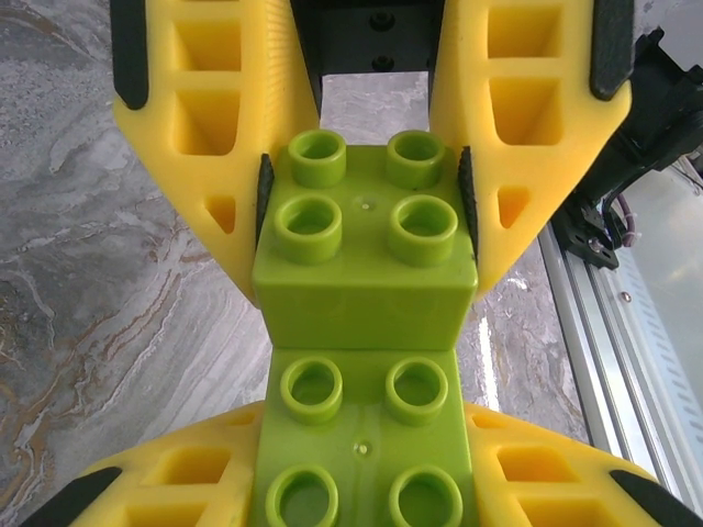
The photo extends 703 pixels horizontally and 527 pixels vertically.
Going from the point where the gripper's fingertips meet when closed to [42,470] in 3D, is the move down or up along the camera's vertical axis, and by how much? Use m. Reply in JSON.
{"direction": "down", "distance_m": 0.023}

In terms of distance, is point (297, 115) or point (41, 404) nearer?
point (297, 115)

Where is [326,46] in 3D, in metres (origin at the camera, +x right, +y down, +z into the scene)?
(-0.008, -0.060, 0.119)

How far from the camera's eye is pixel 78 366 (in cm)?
13.8

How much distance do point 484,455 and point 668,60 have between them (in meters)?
0.386

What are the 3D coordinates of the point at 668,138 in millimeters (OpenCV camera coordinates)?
(252, -101, 344)

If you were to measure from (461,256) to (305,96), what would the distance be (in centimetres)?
6.0

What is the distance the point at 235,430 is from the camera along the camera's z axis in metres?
0.075

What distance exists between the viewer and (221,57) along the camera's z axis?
73mm

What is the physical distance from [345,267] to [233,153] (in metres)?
0.026

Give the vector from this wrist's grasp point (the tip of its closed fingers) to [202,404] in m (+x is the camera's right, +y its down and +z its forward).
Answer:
(-0.056, 0.014, 0.058)

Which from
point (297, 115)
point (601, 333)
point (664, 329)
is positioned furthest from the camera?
point (664, 329)

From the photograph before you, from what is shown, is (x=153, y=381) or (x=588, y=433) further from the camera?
(x=588, y=433)

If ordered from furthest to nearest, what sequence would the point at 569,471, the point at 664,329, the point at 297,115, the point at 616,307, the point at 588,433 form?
the point at 664,329
the point at 616,307
the point at 588,433
the point at 297,115
the point at 569,471

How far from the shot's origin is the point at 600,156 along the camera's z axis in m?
0.392

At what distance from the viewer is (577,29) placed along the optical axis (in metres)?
0.064

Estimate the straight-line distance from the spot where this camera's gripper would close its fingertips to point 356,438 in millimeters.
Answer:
29

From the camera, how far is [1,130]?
168mm

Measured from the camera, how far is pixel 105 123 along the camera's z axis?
196 mm

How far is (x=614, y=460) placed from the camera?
0.211 ft

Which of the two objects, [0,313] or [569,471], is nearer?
[569,471]

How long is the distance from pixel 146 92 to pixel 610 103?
2.80 inches

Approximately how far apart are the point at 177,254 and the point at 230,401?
0.065 m

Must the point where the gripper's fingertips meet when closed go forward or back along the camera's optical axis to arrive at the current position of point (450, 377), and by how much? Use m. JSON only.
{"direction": "back", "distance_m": 0.021}

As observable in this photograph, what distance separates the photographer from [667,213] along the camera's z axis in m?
0.600

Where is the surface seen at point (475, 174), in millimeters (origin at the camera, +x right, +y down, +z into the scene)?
(18, -14, 65)
